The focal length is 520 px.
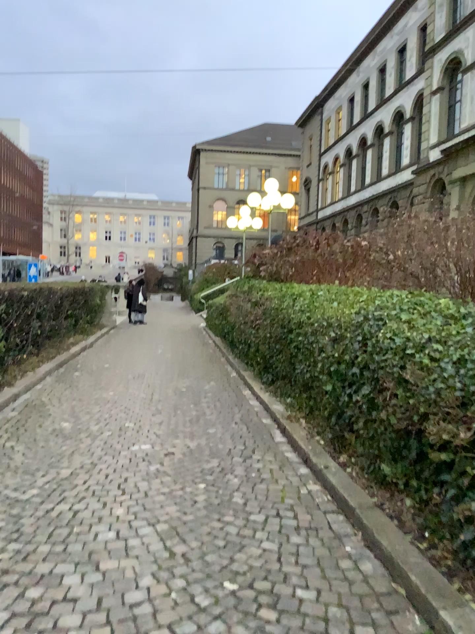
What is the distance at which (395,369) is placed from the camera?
3.51 metres

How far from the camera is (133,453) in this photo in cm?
433

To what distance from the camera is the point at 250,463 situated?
13.6 ft

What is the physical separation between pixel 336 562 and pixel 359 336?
2047mm

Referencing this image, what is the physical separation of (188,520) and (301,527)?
0.68m

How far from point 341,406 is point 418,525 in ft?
4.90

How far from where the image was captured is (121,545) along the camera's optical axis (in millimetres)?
2828

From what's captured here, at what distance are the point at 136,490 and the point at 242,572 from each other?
121 centimetres

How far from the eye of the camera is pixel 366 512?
10.4 ft

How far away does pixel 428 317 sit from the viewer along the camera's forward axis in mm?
3768

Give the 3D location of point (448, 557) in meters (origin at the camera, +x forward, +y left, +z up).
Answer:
(2.57, -1.04, -1.21)

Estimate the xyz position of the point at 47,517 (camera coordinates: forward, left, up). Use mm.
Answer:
(3148, 1139, -1246)

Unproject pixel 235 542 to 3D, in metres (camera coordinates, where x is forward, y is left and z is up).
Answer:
(2.88, 0.01, -1.28)

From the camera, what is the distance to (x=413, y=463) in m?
3.11

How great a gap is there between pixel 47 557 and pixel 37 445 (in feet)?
6.72

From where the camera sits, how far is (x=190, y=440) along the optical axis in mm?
4656

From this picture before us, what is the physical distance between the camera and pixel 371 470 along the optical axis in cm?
356
